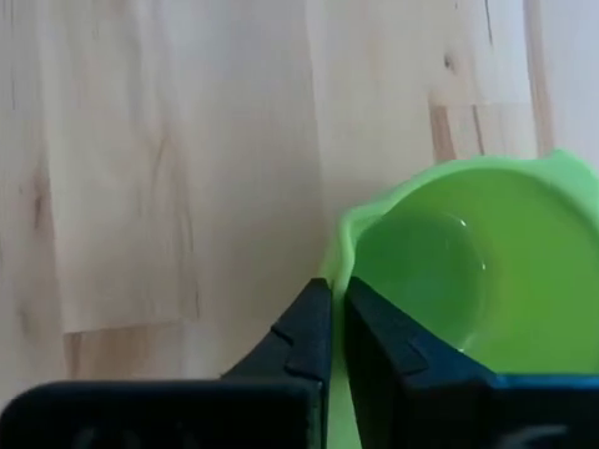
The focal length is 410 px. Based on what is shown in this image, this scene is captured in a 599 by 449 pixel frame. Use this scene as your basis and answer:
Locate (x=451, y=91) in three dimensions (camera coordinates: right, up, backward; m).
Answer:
(0.058, 0.050, -0.153)

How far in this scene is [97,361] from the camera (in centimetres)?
13.2

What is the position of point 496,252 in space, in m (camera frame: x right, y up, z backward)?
(0.069, -0.010, -0.141)

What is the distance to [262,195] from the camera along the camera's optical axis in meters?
0.142

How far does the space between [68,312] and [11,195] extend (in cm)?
4.2

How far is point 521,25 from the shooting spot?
15.8 centimetres

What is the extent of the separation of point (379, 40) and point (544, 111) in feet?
0.235

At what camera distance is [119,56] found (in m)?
0.135

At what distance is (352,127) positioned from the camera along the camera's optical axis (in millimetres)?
147

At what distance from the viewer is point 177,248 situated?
0.450ft

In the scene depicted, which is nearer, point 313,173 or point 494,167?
point 494,167

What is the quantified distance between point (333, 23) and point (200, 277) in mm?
103

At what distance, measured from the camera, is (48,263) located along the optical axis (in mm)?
131

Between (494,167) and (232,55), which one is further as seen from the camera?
(232,55)

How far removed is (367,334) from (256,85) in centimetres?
10.1

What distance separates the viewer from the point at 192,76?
0.139 metres

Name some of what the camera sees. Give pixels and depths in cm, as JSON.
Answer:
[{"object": "green measuring cup", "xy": [488, 277], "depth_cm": 14.5}]

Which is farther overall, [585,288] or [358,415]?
[585,288]
